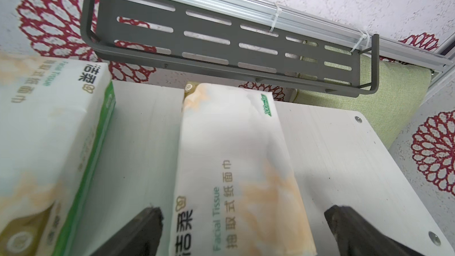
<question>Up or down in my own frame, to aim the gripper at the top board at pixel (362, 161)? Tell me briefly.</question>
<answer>Move the gripper down.</answer>
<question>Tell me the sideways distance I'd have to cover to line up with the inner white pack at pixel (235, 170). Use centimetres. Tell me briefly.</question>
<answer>Looks like 1.1 centimetres to the left.</answer>
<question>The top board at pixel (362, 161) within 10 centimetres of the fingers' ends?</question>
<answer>No.</answer>
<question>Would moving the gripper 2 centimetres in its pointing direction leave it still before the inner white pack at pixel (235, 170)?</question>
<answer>Yes.</answer>
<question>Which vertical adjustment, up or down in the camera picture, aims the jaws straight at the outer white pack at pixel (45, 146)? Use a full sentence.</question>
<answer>Go up to aim at the outer white pack at pixel (45, 146).</answer>
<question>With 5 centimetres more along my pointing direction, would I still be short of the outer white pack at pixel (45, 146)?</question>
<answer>No.</answer>
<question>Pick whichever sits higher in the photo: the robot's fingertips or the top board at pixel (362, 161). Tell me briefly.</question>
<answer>In the photo, the top board at pixel (362, 161) appears higher than the robot's fingertips.</answer>
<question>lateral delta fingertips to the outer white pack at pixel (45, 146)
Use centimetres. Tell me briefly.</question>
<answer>Around 11.4 centimetres to the left.</answer>
